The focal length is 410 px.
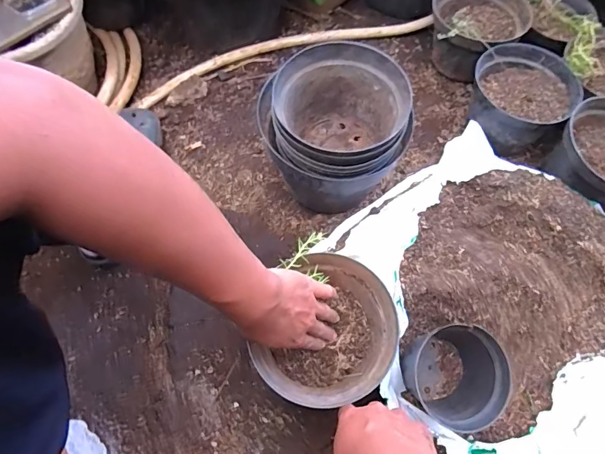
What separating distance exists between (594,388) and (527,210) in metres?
0.263

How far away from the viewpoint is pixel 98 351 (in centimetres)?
61.0

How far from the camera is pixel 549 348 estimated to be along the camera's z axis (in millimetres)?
559

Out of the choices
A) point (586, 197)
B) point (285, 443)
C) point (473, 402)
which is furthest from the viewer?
point (586, 197)

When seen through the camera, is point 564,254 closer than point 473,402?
No

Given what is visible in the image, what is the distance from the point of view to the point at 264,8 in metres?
0.757

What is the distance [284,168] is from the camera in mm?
555

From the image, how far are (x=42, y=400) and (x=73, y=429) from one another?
0.233 metres

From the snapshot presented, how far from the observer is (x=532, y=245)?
0.602 m

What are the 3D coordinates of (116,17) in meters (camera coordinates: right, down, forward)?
(-0.356, -0.402, 0.805)

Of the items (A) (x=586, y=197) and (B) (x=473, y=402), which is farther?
(A) (x=586, y=197)

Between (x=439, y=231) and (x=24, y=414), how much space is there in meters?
0.513

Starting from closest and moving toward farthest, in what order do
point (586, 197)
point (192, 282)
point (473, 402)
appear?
1. point (192, 282)
2. point (473, 402)
3. point (586, 197)

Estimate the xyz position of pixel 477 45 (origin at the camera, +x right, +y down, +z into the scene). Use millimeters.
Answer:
(313, -324, 708)

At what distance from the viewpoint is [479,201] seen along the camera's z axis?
609mm

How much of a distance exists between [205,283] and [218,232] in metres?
0.045

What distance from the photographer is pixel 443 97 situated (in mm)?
804

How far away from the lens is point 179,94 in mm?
779

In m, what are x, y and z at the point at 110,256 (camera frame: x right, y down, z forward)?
(-0.125, 0.019, 0.275)

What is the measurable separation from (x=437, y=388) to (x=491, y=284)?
16.2cm

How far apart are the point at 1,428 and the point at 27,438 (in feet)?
0.066

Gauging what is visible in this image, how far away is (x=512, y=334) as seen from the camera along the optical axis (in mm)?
576
